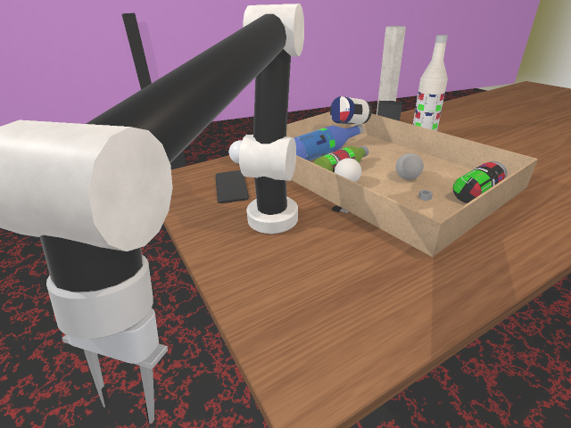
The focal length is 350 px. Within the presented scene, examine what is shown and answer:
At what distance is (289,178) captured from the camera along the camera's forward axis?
0.676 meters

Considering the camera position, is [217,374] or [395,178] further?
[217,374]

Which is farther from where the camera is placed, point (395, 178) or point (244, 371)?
point (395, 178)

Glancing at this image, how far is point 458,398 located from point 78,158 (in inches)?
61.64

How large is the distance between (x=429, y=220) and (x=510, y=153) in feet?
1.301

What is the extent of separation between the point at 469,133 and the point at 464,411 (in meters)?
1.016

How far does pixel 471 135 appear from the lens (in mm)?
1134

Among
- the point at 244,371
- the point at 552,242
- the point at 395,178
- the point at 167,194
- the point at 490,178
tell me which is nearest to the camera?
the point at 167,194

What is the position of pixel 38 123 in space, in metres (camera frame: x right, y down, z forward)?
(-0.168, -0.062, 0.236)

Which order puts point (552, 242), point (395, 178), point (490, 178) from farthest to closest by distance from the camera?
point (395, 178), point (490, 178), point (552, 242)

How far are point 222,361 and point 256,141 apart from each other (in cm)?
117.3

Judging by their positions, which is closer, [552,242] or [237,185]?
[552,242]

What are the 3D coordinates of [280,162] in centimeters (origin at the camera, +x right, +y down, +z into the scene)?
(-0.9, -9.4, 63.7)

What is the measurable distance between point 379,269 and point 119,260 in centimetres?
47.0

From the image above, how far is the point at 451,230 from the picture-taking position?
0.647 m

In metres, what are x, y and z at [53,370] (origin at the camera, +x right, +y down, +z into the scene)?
(-1.001, 0.677, 1.499)

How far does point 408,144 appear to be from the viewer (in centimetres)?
105.8

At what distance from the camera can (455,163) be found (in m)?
0.959

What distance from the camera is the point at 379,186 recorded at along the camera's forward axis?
2.840 feet

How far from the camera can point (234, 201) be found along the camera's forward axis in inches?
32.80

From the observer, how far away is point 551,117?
125.7 cm

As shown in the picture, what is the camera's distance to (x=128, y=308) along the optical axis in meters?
0.264

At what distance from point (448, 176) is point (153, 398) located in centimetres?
84.0
